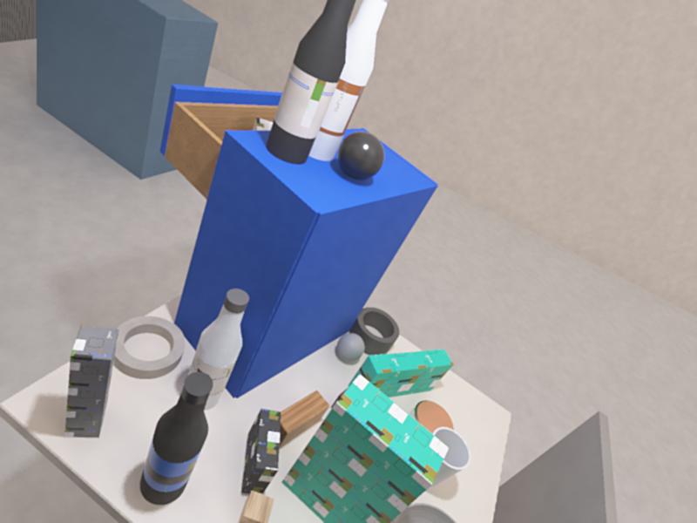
The block @ (301, 417) — depth?
(A) 237.6 centimetres
(B) 440.0 centimetres
(C) 128.3 centimetres
(D) 69.3 centimetres
=> (D) 69.3 centimetres
how far between the block @ (301, 417) and the bottle @ (177, 443)
(A) 24.1 centimetres
(B) 75.2 centimetres
(C) 42.5 centimetres
=> (A) 24.1 centimetres
Check whether the point at (281, 360) lies at a greater depth than the box @ (365, 460).
(A) Yes
(B) No
=> (A) Yes
Distance of the point at (172, 513) relative to the box @ (365, 460)?
(A) 46.0 centimetres
(B) 26.4 centimetres
=> (B) 26.4 centimetres
Check which of the bottle @ (177, 443) and the point at (583, 405) is farther from the camera.
(A) the point at (583, 405)
(B) the bottle @ (177, 443)
=> (A) the point at (583, 405)
how far away is the point at (319, 443) from the camera in this shot
(A) 27.4 centimetres
(B) 57.8 centimetres
=> (B) 57.8 centimetres
What's the z-distance of the point at (172, 513) from the camera?
(A) 56.8 centimetres
(B) 31.0 centimetres
=> (A) 56.8 centimetres
